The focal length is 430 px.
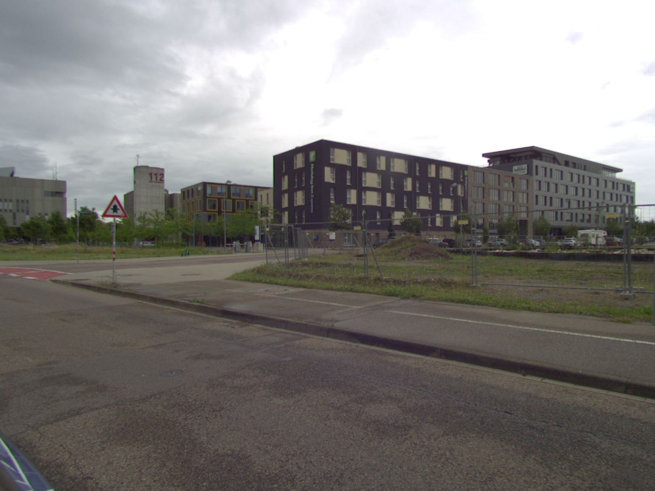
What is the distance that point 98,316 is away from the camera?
10.1m

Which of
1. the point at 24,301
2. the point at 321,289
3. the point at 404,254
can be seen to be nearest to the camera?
the point at 321,289

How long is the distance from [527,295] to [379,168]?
208 feet

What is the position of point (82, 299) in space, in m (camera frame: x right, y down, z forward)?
(-7.36, 1.56, 13.35)

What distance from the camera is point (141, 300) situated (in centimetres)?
1157

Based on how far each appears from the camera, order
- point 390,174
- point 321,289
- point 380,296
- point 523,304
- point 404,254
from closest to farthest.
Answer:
point 523,304 → point 380,296 → point 321,289 → point 404,254 → point 390,174

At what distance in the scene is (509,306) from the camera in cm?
841

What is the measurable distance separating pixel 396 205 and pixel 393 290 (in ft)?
212

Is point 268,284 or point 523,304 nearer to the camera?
point 523,304

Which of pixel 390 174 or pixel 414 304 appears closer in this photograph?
pixel 414 304

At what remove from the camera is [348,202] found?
6881 centimetres

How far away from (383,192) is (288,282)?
6023 centimetres

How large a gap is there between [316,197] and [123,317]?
57.0 metres

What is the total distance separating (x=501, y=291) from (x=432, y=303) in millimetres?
3365

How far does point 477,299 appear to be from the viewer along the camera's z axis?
952cm

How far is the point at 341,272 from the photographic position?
2028 cm

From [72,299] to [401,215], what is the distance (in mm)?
65280

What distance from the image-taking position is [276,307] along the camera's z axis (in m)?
9.79

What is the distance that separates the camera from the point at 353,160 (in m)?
68.6

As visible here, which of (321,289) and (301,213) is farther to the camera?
(301,213)

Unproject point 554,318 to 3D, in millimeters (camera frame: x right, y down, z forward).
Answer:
(4013, 1254, 7366)

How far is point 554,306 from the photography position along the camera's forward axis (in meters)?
8.63

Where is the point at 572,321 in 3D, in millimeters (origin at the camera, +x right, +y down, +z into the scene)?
(4140, 1251, 7037)
